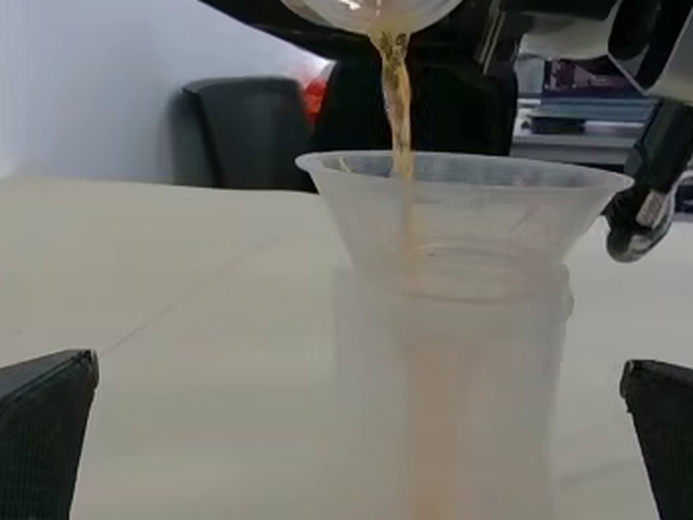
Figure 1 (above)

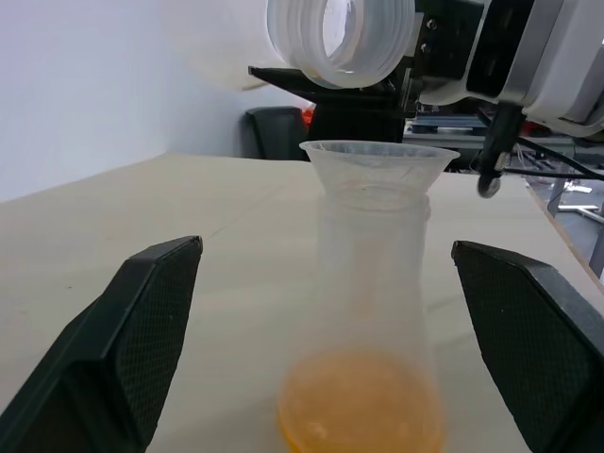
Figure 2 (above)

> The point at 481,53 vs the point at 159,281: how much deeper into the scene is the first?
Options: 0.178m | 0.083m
0.083m
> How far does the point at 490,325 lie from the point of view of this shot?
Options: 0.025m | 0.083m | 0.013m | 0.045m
0.083m
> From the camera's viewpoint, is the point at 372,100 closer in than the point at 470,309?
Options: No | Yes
No
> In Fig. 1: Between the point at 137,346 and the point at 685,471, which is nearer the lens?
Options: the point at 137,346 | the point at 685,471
the point at 685,471
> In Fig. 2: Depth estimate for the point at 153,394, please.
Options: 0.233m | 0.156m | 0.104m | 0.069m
0.069m
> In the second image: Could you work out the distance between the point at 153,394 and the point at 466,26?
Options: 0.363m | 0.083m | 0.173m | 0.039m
0.173m
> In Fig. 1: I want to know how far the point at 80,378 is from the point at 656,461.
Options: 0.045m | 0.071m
0.071m
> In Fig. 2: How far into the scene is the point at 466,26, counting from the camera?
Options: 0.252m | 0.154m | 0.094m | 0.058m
0.154m
